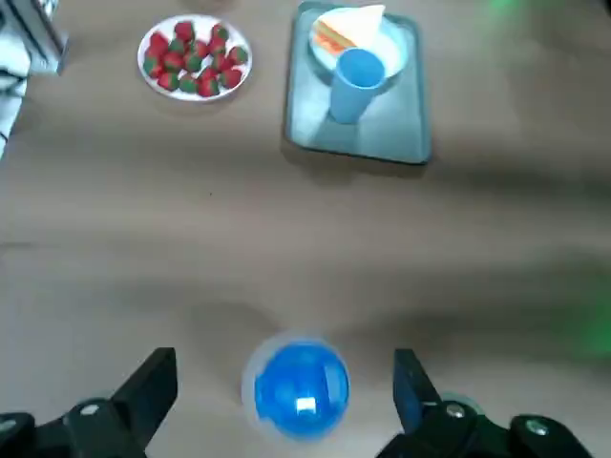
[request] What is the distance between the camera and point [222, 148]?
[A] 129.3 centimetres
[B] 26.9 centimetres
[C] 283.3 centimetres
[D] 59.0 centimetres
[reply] [D]
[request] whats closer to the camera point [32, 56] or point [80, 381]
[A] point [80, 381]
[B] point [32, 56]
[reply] [A]
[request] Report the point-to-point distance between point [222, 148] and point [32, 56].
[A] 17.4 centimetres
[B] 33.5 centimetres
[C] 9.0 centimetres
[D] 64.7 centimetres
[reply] [B]
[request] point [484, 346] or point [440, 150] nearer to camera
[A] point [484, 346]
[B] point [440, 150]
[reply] [A]
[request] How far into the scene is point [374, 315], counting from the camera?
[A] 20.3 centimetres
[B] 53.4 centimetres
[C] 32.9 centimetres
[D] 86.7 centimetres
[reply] [B]
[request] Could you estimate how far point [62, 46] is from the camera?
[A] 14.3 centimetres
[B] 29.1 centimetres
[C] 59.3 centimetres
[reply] [C]
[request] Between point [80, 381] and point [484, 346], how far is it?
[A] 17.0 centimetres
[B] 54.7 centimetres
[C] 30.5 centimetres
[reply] [B]
